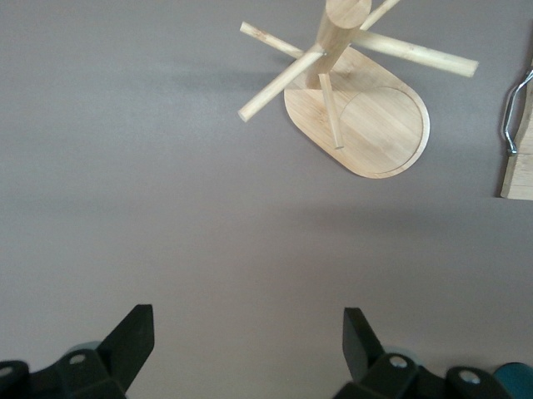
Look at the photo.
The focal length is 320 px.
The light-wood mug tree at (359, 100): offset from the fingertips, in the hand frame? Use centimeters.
The fingertips need to go 13.6 cm to the right, 18.0 cm up and 30.2 cm forward.
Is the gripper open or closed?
Open
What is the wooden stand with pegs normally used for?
It is used for hanging mugs or cups.
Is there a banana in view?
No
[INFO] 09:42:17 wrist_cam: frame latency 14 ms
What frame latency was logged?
14 ms
